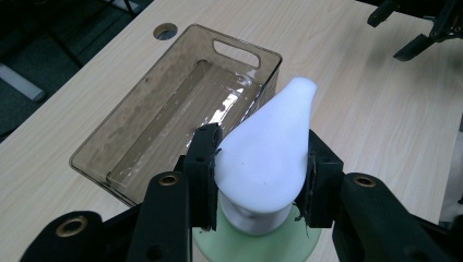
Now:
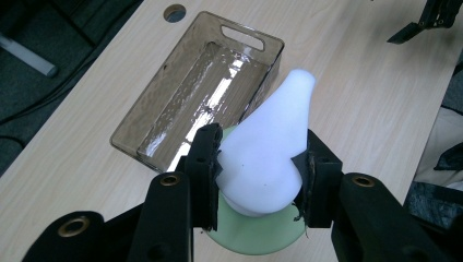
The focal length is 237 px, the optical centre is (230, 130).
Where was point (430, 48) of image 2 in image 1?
[437, 72]
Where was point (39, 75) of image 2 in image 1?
[25, 100]
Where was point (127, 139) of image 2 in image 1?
[94, 161]
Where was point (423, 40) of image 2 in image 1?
[428, 65]
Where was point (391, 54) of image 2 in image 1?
[397, 75]
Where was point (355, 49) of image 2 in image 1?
[357, 71]
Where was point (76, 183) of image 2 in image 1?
[26, 216]
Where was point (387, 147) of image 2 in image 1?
[403, 179]
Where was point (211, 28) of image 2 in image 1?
[202, 44]
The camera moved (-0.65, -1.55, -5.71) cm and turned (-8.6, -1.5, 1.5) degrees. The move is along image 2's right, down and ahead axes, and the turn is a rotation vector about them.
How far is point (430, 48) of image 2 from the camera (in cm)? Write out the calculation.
Same point in image 1: (437, 72)
Lens distortion: small
Without the rotation = (437, 72) rotated by (8.6, 1.5, -1.5) degrees = (457, 25)
Disparity in x = 457 − 430 = 27 px
Pixels from centre = 457 − 230 = 227 px
Depth = (focal length × move right − pixels from centre × move ahead) ÷ disparity = (237 × (-0.65) − 227 × (-5.71)) ÷ 27 = (-154.05 − (-1296.17)) ÷ 27 = 1142.12 ÷ 27 = 42.3 cm
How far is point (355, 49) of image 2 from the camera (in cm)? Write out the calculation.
Same point in image 1: (357, 71)
Lens distortion: small
Without the rotation = (357, 71) rotated by (8.6, 1.5, -1.5) degrees = (370, 27)
Disparity in y = 27 − 49 = -22 px
Pixels from centre = 27 − 130 = -103 px
Depth = (focal length × move down − pixels from centre × move ahead) ÷ disparity = (237 × (-1.55) − (-103) × (-5.71)) ÷ (-22) = (-367.35 − 588.13) ÷ (-22) = -955.48 ÷ (-22) = 43.4 cm
